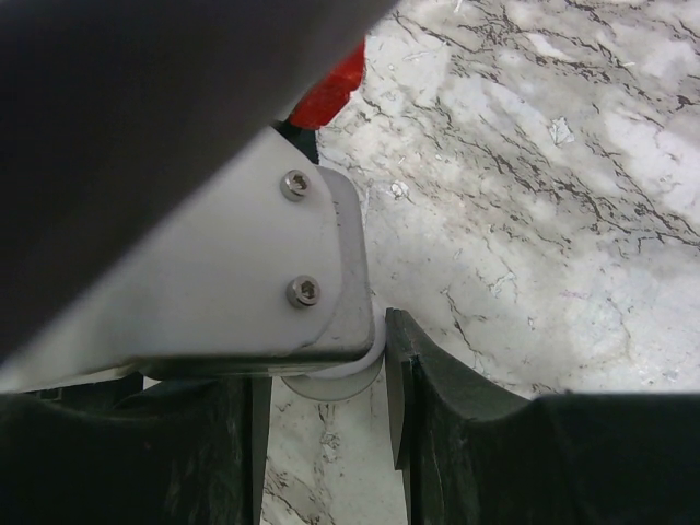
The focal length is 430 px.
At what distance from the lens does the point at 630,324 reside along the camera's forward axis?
0.158m

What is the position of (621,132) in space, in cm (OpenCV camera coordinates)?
(10.5, -5.1, 16.5)

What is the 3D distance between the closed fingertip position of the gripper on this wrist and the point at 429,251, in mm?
57

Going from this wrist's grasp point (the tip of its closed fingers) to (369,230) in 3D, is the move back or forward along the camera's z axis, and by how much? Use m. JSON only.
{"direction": "forward", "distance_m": 0.043}

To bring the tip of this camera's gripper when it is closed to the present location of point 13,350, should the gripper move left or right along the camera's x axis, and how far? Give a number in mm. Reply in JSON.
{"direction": "left", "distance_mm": 51}

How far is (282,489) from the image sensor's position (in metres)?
0.192

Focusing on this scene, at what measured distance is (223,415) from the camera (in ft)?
0.238

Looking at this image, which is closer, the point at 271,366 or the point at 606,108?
the point at 271,366

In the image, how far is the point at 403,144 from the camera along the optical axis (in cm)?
19.1

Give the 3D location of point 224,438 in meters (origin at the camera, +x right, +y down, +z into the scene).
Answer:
(-0.022, 0.029, 0.073)

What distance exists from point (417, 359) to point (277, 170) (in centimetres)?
5.1

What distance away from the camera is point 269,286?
7.0 cm

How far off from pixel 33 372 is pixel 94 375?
0.014 meters

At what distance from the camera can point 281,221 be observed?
7.4 cm

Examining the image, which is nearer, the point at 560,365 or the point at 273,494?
the point at 560,365

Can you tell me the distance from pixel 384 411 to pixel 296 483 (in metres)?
0.053

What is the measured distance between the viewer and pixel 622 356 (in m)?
0.158

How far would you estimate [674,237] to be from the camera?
0.157 meters

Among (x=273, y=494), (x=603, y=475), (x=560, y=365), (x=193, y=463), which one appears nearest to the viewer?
(x=603, y=475)

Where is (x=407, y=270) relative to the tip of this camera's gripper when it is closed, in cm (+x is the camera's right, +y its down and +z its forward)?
(3.1, -1.6, 3.6)

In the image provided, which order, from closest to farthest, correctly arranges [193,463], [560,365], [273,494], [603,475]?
[603,475]
[193,463]
[560,365]
[273,494]

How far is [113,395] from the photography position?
0.316 ft

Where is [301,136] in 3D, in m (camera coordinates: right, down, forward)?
(-0.010, -0.026, 0.087)

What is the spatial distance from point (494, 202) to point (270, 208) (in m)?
0.127

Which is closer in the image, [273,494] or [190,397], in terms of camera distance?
[190,397]

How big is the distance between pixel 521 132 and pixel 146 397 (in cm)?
16.6
